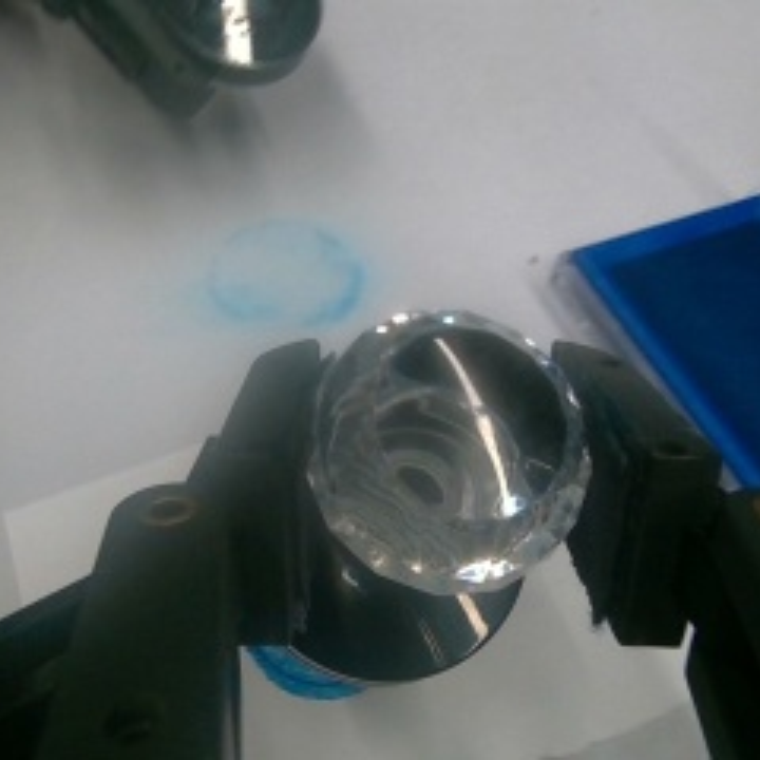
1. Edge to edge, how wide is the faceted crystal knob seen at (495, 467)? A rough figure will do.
Maybe 3 centimeters.
